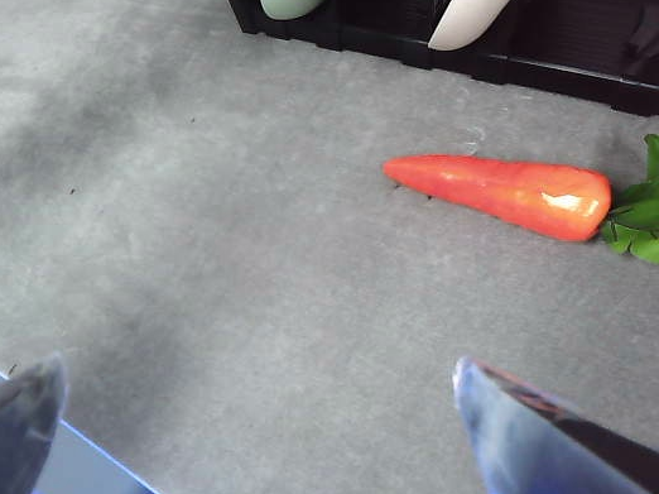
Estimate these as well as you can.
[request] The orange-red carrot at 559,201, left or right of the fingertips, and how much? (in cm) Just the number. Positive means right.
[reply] 16.5
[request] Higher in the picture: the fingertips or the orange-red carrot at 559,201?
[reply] the orange-red carrot at 559,201
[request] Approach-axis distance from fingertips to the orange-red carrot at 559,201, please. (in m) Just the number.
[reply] 0.195
